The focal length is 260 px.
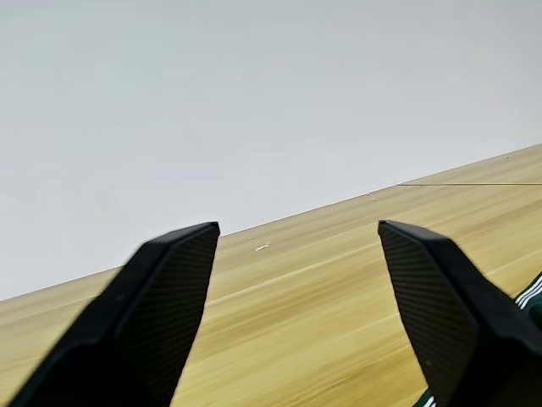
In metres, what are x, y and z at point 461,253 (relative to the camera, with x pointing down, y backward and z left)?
(0.009, -0.064, -0.045)

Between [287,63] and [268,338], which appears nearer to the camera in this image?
[268,338]

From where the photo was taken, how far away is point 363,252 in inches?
15.54

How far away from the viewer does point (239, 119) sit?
539 millimetres

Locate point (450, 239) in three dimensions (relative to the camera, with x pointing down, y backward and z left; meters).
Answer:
(0.006, -0.068, -0.045)

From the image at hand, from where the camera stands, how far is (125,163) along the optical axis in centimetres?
50.2

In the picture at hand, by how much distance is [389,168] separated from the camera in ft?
2.217

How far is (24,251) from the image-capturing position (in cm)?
49.1

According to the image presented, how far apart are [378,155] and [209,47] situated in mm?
452

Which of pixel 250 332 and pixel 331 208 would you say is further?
pixel 331 208

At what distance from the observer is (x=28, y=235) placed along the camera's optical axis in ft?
1.595

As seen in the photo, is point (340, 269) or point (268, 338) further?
point (340, 269)

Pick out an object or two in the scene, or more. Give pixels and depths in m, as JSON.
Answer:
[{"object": "plain pale wall", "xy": [255, 85], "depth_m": 0.529}]

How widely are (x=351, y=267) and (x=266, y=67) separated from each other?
1.412 ft

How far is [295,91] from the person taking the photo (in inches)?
21.84

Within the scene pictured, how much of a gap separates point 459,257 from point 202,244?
2.88 inches

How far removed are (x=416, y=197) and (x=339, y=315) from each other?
17.05 inches

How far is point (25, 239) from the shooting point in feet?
1.596
